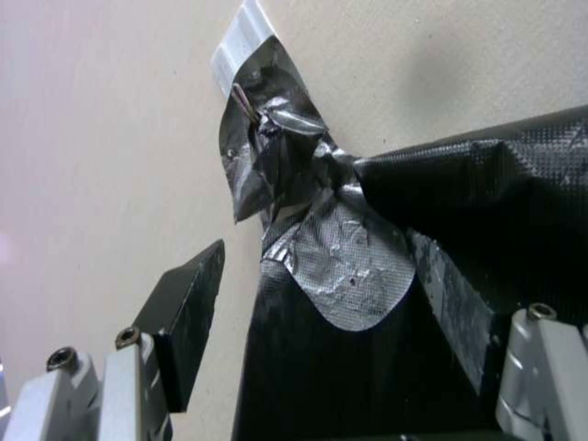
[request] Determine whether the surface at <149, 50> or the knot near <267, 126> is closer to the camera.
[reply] the knot near <267, 126>
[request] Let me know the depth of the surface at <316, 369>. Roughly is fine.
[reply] 12 centimeters
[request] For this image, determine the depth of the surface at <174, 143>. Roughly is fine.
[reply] 21 centimeters
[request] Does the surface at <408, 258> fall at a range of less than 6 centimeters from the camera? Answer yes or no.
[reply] no
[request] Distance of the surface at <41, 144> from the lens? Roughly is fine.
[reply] 34 centimeters
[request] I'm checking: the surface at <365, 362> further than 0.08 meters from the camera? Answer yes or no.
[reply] yes
